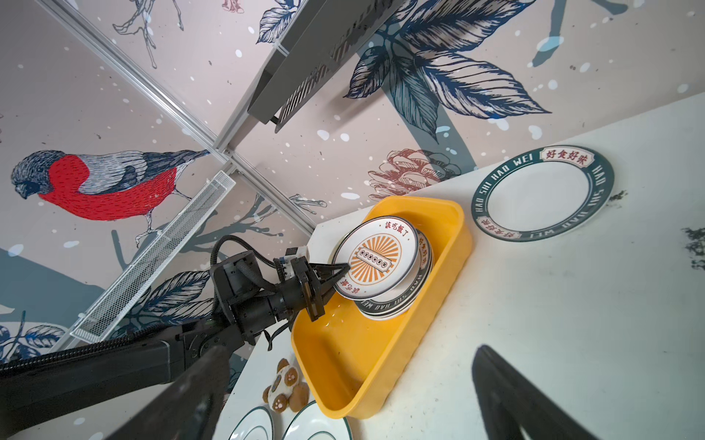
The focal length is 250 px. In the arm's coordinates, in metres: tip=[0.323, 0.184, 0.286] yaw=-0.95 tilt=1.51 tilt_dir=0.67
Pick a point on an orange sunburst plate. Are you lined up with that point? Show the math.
Orange sunburst plate: pixel (375, 260)
Going straight down, the gripper lands: below the picture
Error right in the picture: about -0.101 m
Error up in the picture: about 0.302 m
Picture right, in the arm's axes = (cos(yaw), sin(yaw)) = (cos(-0.95), sin(-0.95)) = (0.582, -0.813)
Picture up, in the arm's axes = (-sin(yaw), cos(yaw)) = (0.813, 0.582)
Move = error right * picture right + error up * picture up = -0.101 * (0.582, -0.813) + 0.302 * (0.813, 0.582) = (0.187, 0.258) m
New position = tip + move = (0.323, 0.184) + (0.187, 0.258) = (0.510, 0.442) m
Length of the move = sqrt(0.187^2 + 0.258^2) = 0.319 m
Lined up (within 0.02 m)? 0.319 >= 0.02, so no
